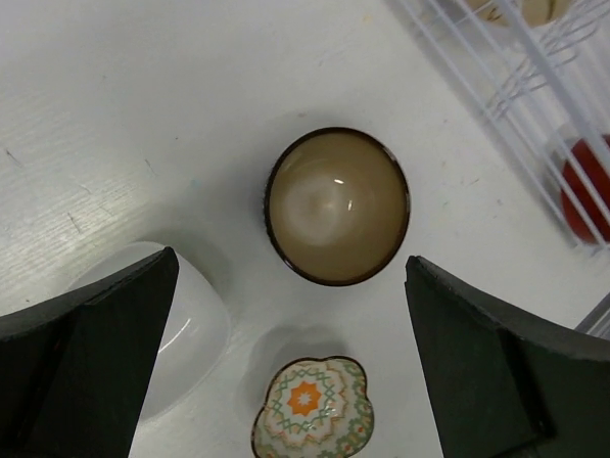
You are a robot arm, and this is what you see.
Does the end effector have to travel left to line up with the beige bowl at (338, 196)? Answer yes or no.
no
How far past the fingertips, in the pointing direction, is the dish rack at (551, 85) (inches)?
7.2in
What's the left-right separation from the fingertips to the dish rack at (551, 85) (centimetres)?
right by 18.6cm
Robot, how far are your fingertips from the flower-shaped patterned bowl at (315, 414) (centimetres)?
23.7cm
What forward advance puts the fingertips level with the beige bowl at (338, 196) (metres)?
0.146m
